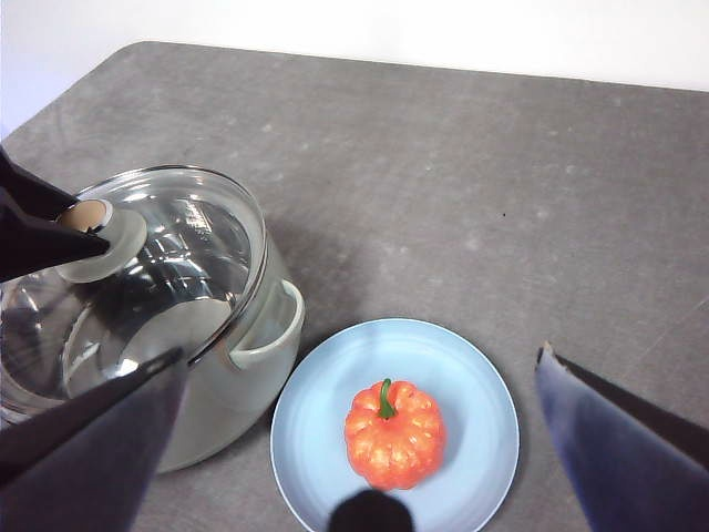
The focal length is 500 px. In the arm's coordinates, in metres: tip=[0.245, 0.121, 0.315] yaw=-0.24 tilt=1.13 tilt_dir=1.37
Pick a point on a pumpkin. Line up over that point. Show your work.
Pumpkin: pixel (393, 435)
Going straight down, the gripper lands: below the picture
Offset right in the picture ≈ 0.003 m
Offset up in the picture ≈ 0.088 m
Picture right, in the arm's axes = (cos(yaw), sin(yaw)) = (cos(-0.24), sin(-0.24)) = (0.971, -0.238)
Picture up, in the arm's axes = (-sin(yaw), cos(yaw)) = (0.238, 0.971)
Move = offset right × picture right + offset up × picture up = 0.003 × (0.971, -0.238) + 0.088 × (0.238, 0.971) = (0.024, 0.085) m
Target = tip + move = (0.245, 0.121) + (0.024, 0.085) = (0.269, 0.206) m
Length of the move = √(0.024² + 0.085²) = 0.088 m
Lined up before moving (within 0.02 m)? 0.088 ≥ 0.02, so no
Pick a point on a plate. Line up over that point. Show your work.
Plate: pixel (476, 388)
Going straight down, the gripper lands: below the picture
Offset right in the picture ≈ 0.075 m
Offset up in the picture ≈ 0.146 m
Picture right, in the arm's axes = (cos(yaw), sin(yaw)) = (cos(-0.24), sin(-0.24)) = (0.971, -0.238)
Picture up, in the arm's axes = (-sin(yaw), cos(yaw)) = (0.238, 0.971)
Move = offset right × picture right + offset up × picture up = 0.075 × (0.971, -0.238) + 0.146 × (0.238, 0.971) = (0.108, 0.124) m
Target = tip + move = (0.245, 0.121) + (0.108, 0.124) = (0.353, 0.245) m
Length of the move = √(0.108² + 0.124²) = 0.164 m
Lined up before moving (within 0.02 m)? 0.164 ≥ 0.02, so no
